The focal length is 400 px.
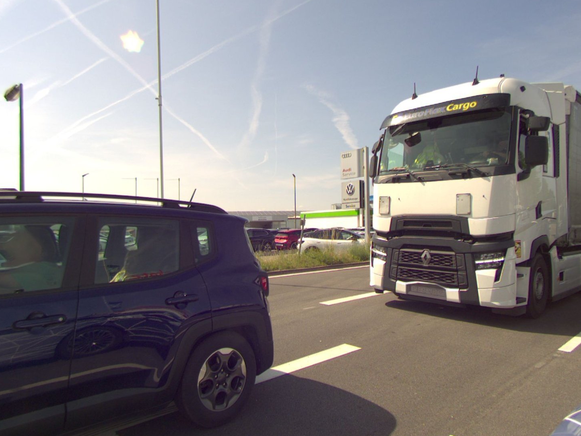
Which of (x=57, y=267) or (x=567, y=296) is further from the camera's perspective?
(x=567, y=296)

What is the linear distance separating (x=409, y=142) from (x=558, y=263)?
327 cm

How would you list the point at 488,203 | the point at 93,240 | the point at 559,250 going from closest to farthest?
the point at 93,240
the point at 488,203
the point at 559,250

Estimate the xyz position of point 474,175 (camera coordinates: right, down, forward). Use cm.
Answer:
(274, -62, 627)

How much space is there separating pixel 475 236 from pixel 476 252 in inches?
10.0

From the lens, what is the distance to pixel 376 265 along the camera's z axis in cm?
741

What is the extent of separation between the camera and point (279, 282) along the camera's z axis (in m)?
9.84

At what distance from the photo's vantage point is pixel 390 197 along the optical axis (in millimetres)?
7197

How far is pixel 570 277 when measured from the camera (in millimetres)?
7788

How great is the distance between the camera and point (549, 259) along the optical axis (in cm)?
723

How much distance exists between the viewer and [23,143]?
24.9 feet

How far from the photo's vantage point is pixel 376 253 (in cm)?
751

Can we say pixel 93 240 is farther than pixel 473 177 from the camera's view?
No

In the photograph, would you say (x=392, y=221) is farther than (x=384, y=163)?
No

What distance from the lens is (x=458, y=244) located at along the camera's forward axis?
639 centimetres

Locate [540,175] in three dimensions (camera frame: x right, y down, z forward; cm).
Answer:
(390, -63, 664)

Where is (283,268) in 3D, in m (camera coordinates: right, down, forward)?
(-0.24, 1.45, 11.88)

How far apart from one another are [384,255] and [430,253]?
36.6 inches

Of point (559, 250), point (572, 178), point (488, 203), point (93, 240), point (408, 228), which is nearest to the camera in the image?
point (93, 240)

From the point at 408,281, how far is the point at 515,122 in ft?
9.27

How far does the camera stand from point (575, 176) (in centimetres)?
797

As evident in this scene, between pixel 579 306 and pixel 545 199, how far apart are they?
2.31m

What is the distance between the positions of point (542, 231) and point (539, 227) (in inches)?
5.2
